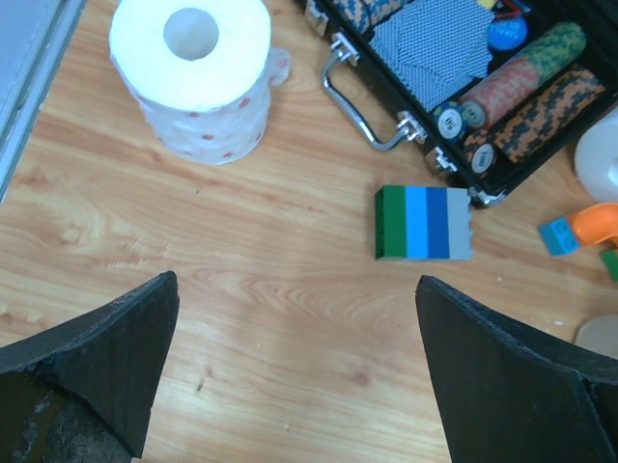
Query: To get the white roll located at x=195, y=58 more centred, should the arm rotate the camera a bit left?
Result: yes
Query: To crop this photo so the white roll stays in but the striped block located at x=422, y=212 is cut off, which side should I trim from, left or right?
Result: right
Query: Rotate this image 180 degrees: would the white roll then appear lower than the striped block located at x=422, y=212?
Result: yes
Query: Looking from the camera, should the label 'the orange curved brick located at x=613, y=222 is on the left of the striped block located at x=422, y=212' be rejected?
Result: yes
